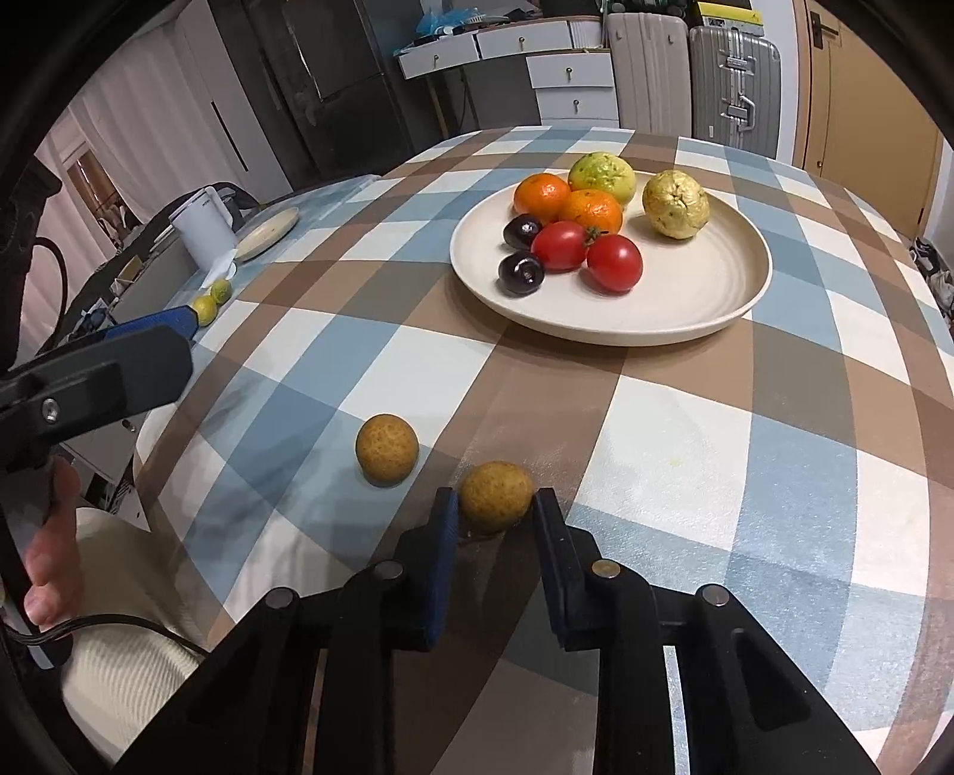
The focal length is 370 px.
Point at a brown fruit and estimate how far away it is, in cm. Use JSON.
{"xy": [386, 445], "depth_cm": 15.1}
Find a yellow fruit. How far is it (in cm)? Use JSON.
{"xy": [203, 305], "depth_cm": 52.8}
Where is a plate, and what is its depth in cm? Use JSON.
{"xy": [279, 224], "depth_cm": 73.0}
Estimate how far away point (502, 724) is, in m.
0.10
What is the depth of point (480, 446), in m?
0.17
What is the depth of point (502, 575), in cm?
13.3
